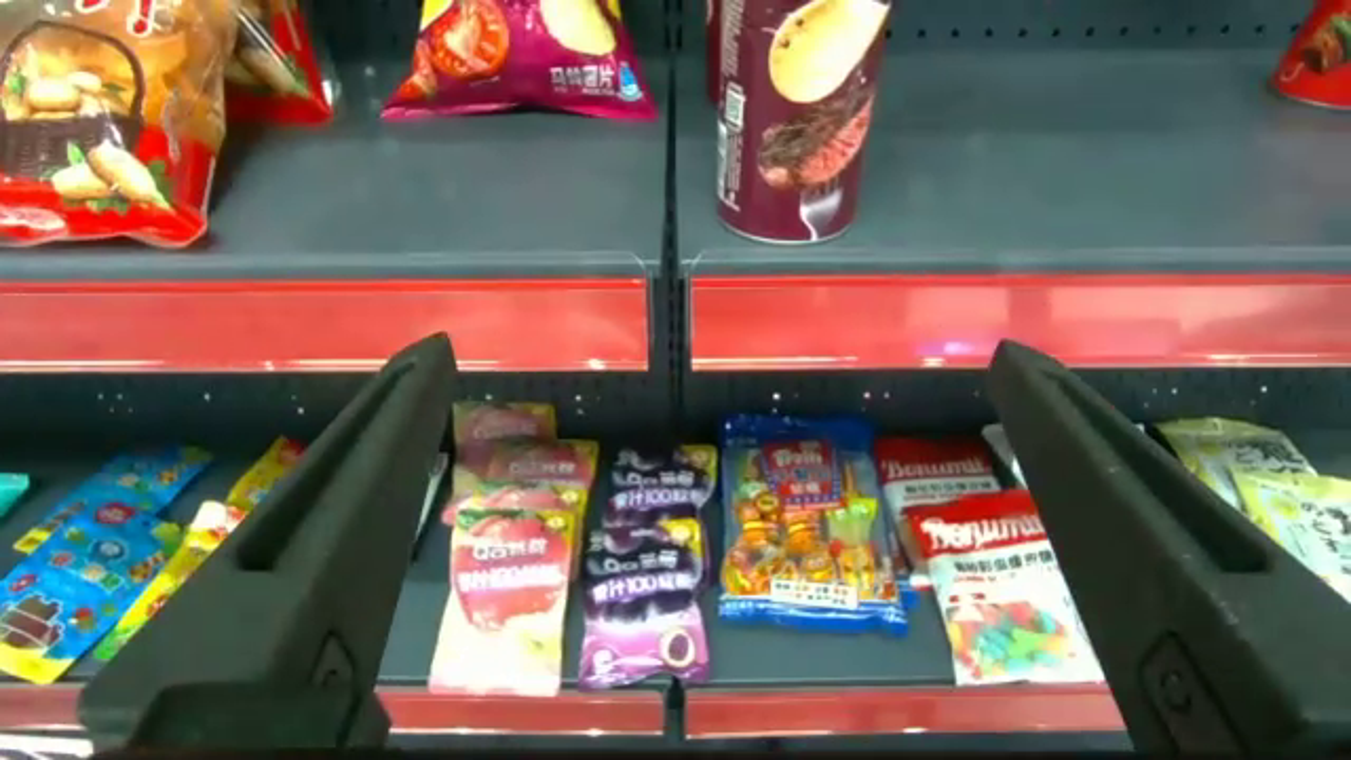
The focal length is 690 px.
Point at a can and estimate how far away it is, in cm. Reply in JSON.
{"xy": [798, 43], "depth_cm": 24.8}
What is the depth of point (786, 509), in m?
0.640
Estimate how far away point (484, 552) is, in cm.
60.8
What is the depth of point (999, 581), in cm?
59.7
